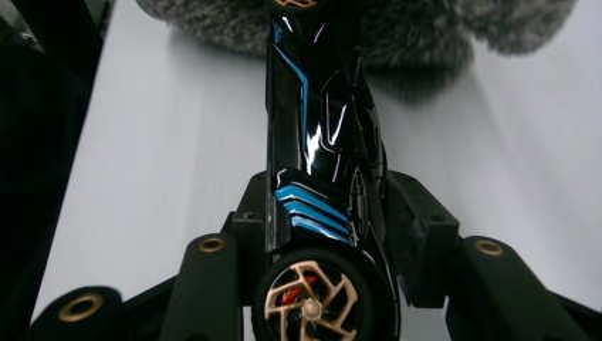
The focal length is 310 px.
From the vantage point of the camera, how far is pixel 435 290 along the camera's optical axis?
0.237ft

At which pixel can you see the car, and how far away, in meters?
(320, 128), 0.078 meters

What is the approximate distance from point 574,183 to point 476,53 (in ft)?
0.287

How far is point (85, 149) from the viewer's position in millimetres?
146

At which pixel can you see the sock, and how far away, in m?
[398, 34], 0.155 m

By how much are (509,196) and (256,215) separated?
124 millimetres

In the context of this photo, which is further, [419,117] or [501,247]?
[419,117]

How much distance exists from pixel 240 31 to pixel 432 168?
12.0cm

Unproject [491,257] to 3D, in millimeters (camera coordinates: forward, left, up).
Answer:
(63, -39, -18)

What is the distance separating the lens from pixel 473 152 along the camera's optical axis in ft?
0.490

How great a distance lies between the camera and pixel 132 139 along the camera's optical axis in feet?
0.489

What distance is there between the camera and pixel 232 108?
15.8cm

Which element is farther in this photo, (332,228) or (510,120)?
(510,120)

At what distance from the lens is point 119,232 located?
0.421 feet

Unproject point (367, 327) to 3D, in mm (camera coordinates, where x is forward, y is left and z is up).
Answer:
(62, -13, -32)

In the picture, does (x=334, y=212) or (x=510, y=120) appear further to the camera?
(x=510, y=120)

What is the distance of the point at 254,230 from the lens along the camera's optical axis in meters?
0.072

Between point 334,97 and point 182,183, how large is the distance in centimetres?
8.9

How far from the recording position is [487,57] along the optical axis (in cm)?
17.9
